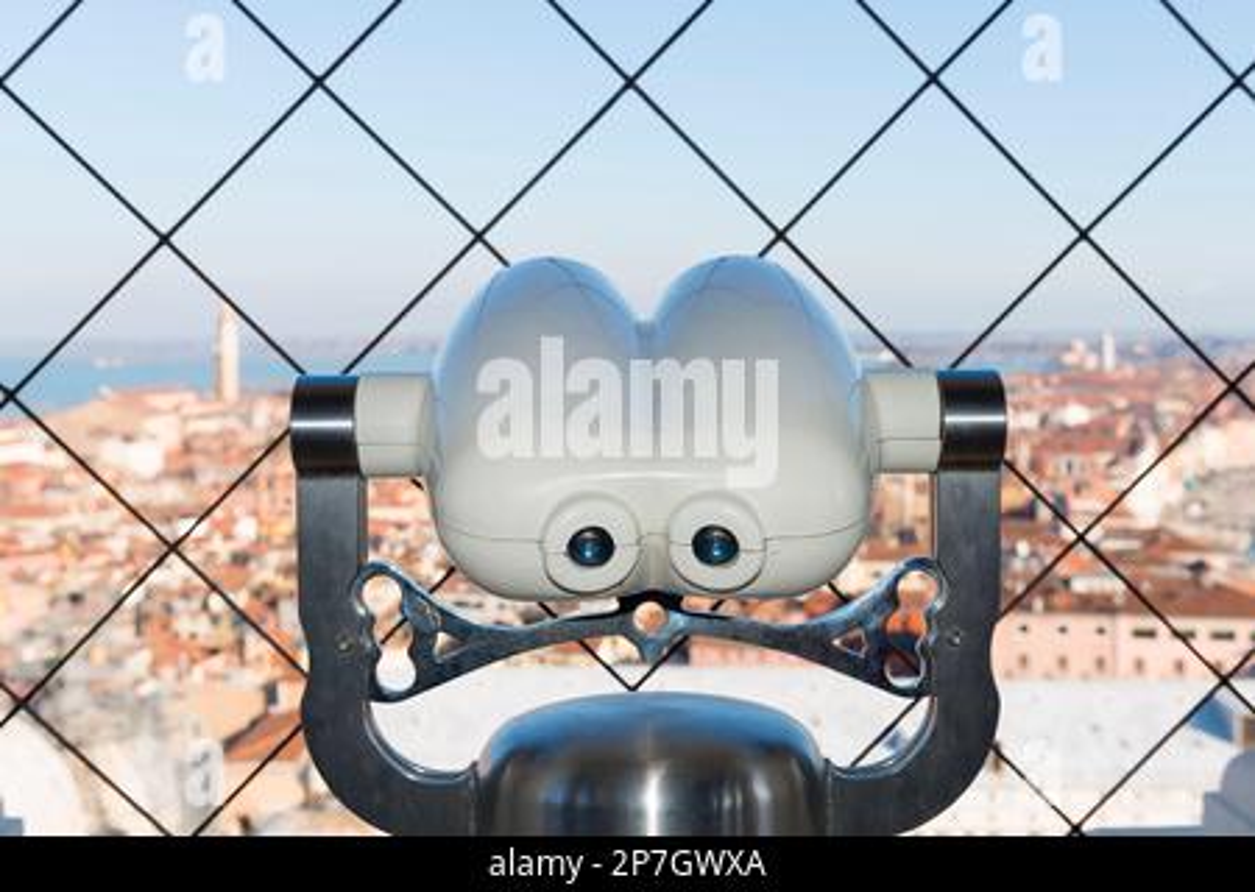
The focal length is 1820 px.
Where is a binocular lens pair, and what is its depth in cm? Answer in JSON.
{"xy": [701, 547], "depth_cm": 96.7}
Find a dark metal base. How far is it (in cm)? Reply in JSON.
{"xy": [651, 770], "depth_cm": 98.8}
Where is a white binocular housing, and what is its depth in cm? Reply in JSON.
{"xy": [651, 436], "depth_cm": 96.6}
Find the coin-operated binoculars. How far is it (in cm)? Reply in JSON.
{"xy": [640, 531], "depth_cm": 97.0}
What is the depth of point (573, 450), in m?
0.96
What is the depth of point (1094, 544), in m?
1.52
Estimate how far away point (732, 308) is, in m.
1.00
